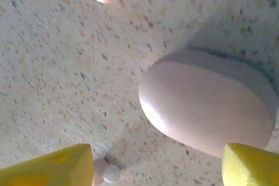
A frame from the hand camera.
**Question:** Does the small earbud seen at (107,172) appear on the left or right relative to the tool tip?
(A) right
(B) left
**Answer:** B

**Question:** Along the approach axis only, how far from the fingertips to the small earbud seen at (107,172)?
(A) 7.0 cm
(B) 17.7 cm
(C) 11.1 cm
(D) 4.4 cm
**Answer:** A

